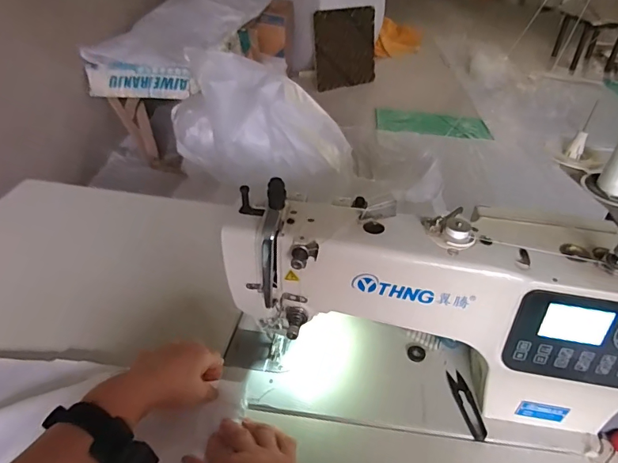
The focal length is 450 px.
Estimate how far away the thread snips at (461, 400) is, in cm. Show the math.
Edges: (447, 371), (480, 441)
Physical size ≈ 9.8 cm
Size in pixels = √((480 − 447)² + (441 − 371)²) = 77 px
Distance from the camera = focal length × physical size ÷ size in pixels = 450 × 9.8 ÷ 77 = 57.3 cm
